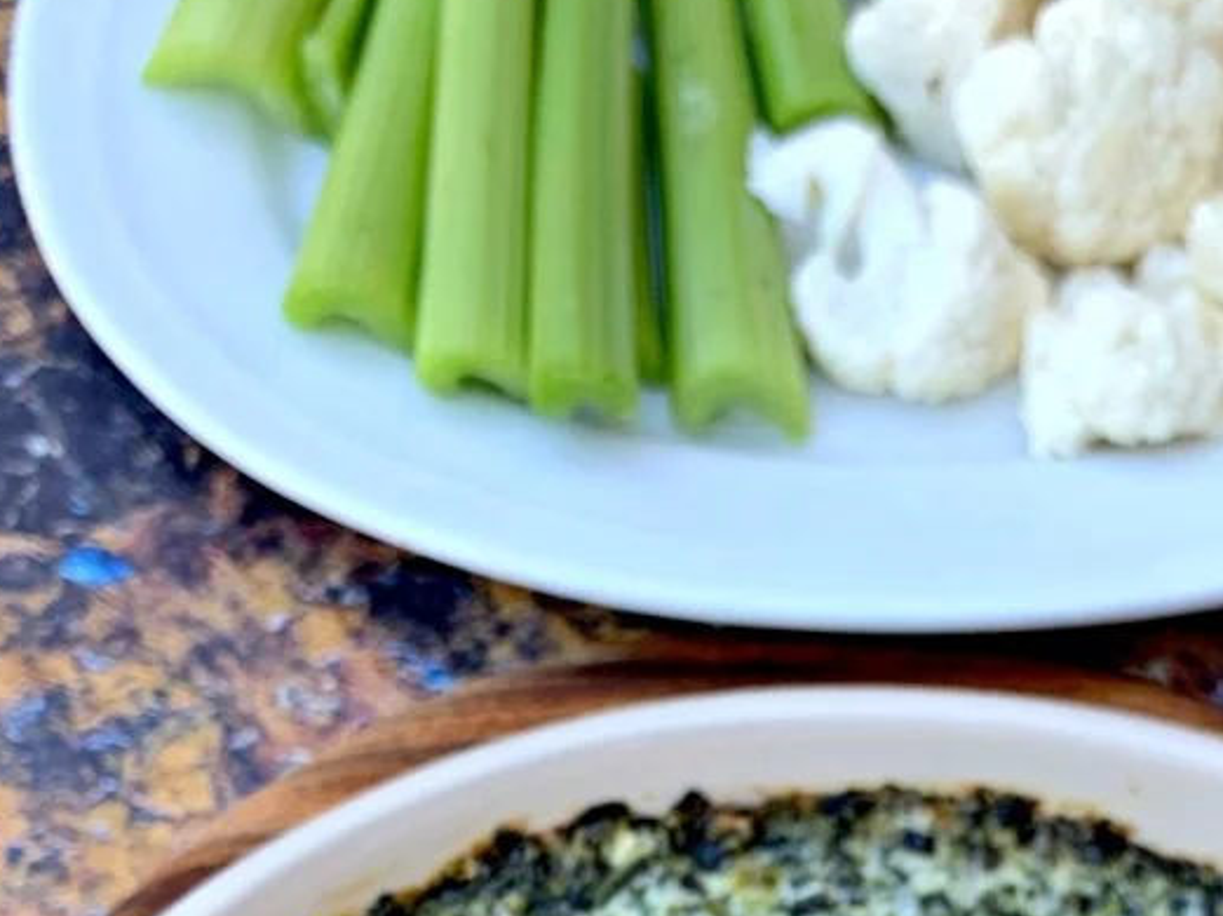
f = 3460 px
What's the spatial distance between the cauliflower floret at (1095, 130) and the celery stick at (480, 102)? Report lengths in cm. Number only.
Answer:
9.4
Is the breadth of the cauliflower floret at (1095, 130) smaller than 2 cm? Reply YES or NO.
Answer:
NO.
